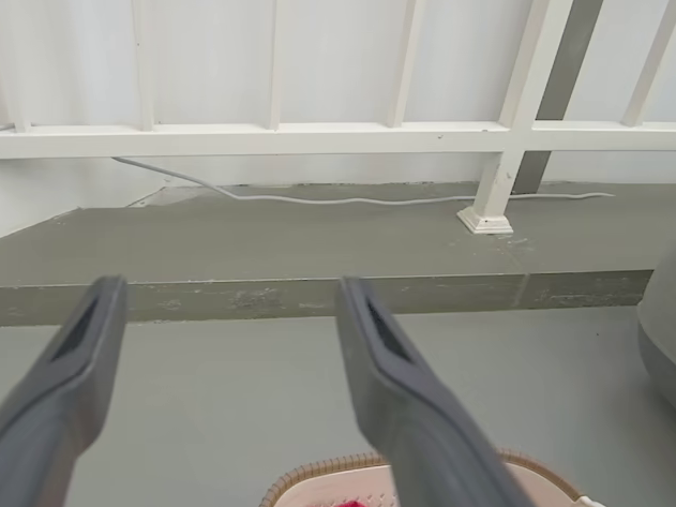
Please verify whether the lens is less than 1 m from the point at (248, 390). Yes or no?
yes
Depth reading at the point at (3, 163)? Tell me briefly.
I'd estimate 0.72 m.
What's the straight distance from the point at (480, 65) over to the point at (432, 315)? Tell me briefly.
Estimated: 0.51 m.
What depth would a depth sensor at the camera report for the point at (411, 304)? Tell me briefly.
I'd say 0.85 m.
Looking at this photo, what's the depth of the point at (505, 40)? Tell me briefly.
Close to 1.06 m.
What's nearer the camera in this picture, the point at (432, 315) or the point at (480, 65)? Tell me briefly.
The point at (432, 315), by the look of it.
